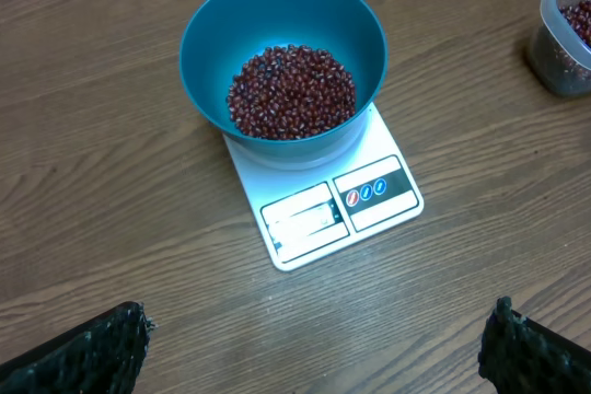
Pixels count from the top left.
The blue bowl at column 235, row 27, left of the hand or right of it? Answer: left
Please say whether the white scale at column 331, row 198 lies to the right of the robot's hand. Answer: yes
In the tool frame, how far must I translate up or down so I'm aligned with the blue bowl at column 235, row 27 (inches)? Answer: up: 2.7 inches
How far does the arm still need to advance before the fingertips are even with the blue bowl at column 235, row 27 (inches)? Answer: around 11.6 inches
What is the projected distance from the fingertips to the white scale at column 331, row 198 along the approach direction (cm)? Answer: around 22.6 centimeters
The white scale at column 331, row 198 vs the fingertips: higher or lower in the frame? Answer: higher
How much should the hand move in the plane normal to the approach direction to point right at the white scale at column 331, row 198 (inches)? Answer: right: 0.4 inches; down: 2.9 inches
